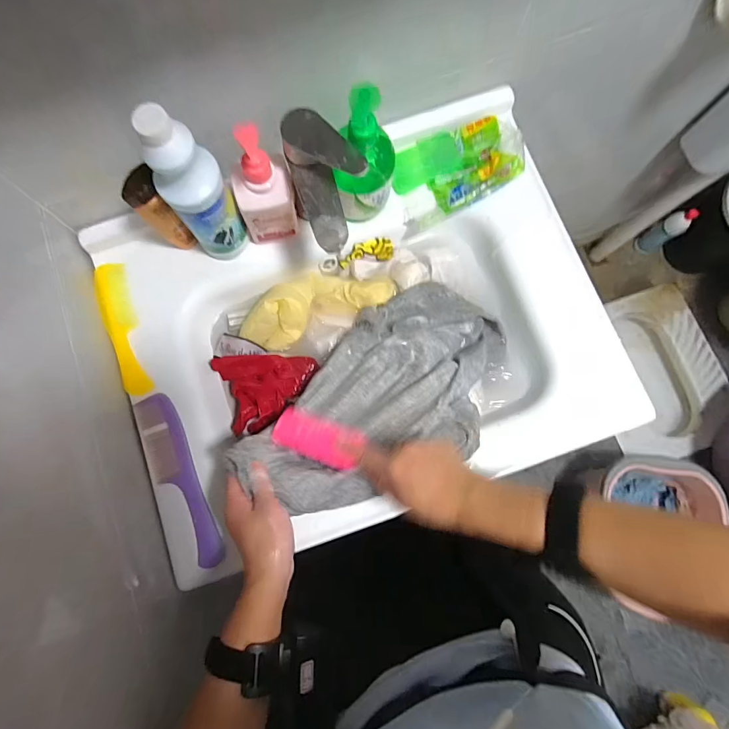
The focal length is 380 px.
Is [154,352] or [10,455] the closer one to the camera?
[10,455]

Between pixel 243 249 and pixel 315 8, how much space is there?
0.301 meters

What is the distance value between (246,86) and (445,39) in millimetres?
268

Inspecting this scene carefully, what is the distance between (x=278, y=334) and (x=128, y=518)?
28.1 centimetres

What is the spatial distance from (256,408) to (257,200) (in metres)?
0.244

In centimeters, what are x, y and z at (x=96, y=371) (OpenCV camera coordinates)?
(-30.5, 0.8, 41.5)

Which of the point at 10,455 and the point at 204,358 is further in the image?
the point at 204,358

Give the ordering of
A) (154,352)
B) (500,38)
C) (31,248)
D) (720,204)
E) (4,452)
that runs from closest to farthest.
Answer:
(4,452)
(31,248)
(154,352)
(500,38)
(720,204)

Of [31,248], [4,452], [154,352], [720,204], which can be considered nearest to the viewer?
[4,452]

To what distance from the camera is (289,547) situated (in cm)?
35.0

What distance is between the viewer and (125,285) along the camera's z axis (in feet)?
1.599

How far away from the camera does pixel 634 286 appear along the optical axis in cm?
139.5

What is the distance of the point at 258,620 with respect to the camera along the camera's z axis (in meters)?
0.311

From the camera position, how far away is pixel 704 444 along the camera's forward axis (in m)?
1.304

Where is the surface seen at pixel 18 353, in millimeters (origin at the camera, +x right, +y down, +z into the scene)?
(-310, -9, 323)

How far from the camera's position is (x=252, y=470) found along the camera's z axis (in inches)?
14.97

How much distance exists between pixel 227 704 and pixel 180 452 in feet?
0.864

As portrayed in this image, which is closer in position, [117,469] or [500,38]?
[117,469]

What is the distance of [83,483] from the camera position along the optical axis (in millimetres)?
352

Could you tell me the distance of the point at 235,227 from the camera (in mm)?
457

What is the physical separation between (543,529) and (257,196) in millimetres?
421

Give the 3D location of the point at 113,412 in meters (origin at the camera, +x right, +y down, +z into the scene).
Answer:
(-0.287, 0.055, 0.416)

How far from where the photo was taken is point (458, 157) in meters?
0.547
